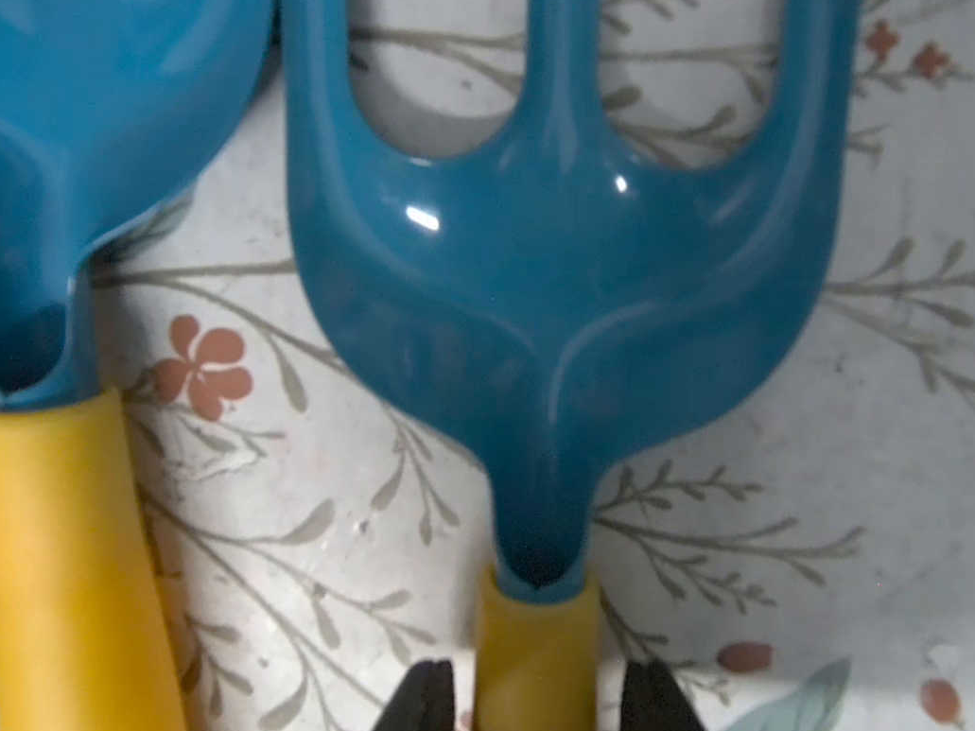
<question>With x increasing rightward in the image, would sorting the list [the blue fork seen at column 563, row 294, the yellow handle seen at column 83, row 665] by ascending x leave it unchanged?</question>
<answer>no</answer>
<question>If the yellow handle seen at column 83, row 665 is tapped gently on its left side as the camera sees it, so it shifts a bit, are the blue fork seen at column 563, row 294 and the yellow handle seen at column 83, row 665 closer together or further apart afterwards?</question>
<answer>closer together</answer>
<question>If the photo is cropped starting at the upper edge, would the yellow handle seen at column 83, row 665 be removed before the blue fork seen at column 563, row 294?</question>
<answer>no</answer>
